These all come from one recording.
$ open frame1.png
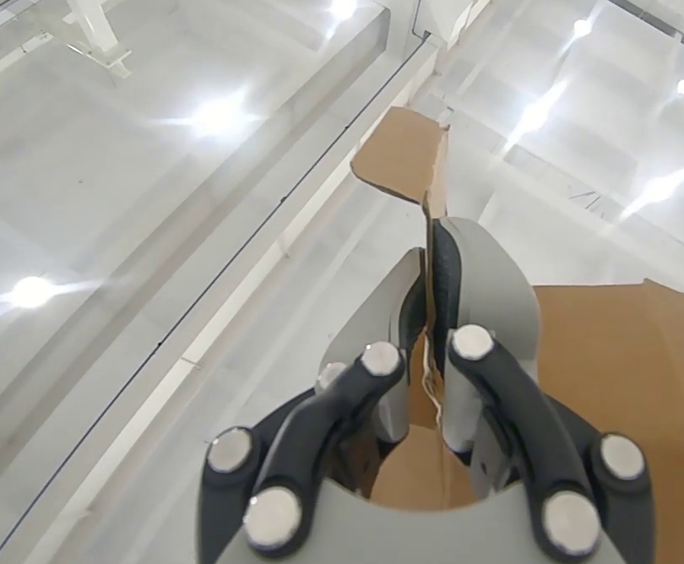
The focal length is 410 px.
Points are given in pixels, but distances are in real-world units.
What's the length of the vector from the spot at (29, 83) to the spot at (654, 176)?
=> 6.88 m
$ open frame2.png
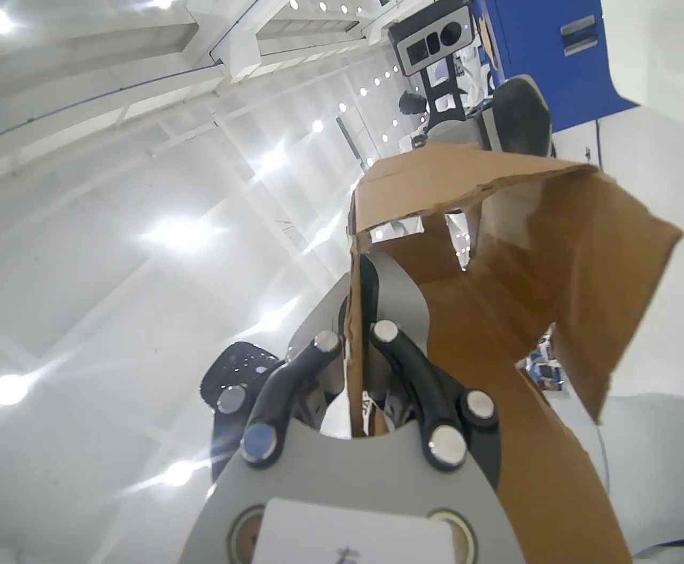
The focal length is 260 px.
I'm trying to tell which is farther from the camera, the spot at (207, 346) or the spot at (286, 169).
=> The spot at (286, 169)
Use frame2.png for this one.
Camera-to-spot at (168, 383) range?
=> 3.22 m
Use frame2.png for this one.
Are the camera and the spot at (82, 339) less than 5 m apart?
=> Yes
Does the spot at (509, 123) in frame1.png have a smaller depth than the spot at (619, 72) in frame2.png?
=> No
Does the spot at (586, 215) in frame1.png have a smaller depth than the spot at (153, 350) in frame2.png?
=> No
